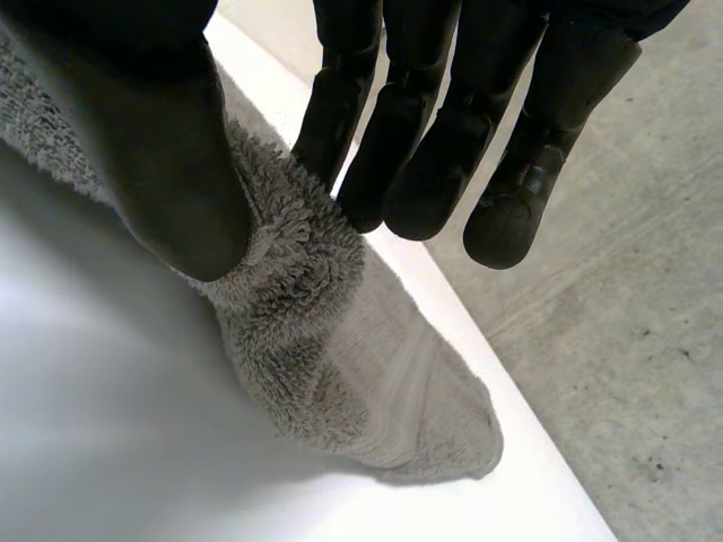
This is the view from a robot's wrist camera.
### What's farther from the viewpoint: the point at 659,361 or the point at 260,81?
the point at 260,81

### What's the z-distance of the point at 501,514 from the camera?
11.3 in

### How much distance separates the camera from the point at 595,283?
20.4 in

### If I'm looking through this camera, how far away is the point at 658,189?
19.8 in

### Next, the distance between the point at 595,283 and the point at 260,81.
19.0 in

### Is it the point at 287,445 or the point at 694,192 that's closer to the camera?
the point at 287,445

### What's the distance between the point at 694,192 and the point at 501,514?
16.4 in

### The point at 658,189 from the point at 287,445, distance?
20.4 in

